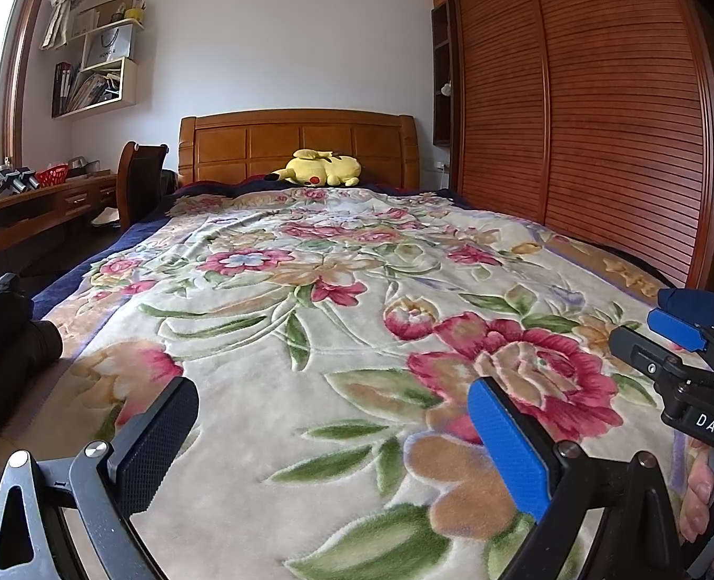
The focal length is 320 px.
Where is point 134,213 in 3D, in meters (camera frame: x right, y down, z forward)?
(-0.836, -0.292, 0.993)

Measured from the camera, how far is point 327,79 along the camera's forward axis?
160.5 cm

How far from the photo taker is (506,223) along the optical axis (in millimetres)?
865

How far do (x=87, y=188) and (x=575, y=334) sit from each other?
1878 millimetres

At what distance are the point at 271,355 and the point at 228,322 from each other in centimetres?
9.9

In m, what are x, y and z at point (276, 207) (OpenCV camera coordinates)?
(-0.322, -0.335, 1.250)

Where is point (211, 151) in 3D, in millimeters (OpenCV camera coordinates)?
(-783, -761, 1532)

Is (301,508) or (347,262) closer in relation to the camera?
(301,508)

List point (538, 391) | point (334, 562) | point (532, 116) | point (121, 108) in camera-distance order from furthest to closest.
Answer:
point (121, 108) → point (532, 116) → point (538, 391) → point (334, 562)

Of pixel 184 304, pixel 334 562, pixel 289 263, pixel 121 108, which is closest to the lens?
pixel 334 562

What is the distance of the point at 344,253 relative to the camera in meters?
0.712

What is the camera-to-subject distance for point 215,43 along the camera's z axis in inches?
53.54

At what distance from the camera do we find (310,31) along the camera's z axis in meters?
1.466

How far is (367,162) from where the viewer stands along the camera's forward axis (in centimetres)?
175.2

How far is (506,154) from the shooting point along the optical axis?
1.186 meters

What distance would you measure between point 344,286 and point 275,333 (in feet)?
0.597

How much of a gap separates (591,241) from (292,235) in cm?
92.3

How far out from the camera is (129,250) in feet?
2.336

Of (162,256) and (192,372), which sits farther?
(162,256)

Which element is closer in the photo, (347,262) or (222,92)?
(347,262)

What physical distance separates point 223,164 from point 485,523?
1.824m

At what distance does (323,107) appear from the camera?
65.45 inches

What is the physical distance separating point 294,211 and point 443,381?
3.245ft
